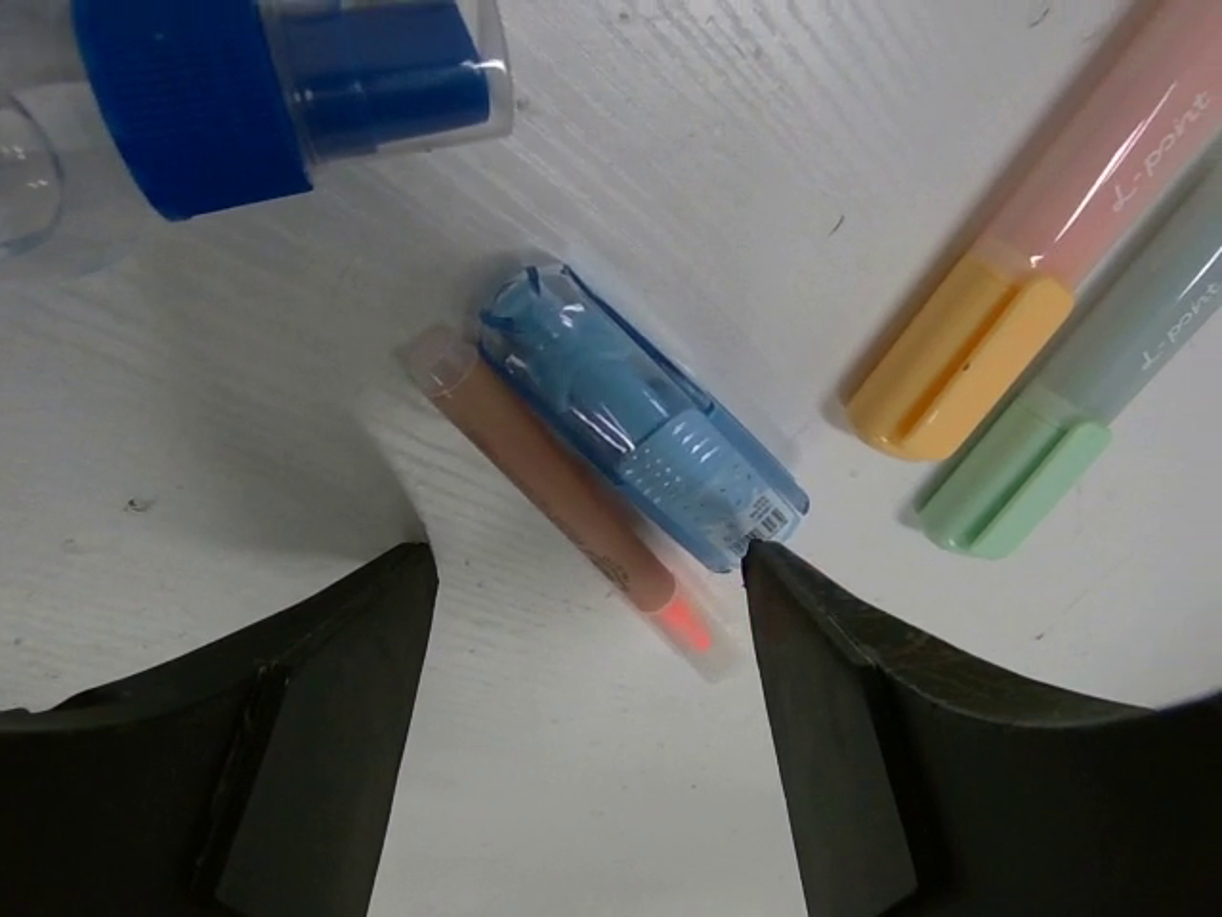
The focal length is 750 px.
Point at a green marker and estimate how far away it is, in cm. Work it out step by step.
Location: (1041, 444)
Opposite edges: (1063, 341), (1129, 400)
Apparent size = √((1129 - 1063)² + (400 - 341)²) = 89 px
True size ≈ 1.9 cm
Distance = focal length · true size / apparent size = 750 · 1.9 / 89 = 16.0 cm
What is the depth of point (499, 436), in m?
0.127
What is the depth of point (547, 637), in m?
0.177
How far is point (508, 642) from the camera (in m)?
0.174
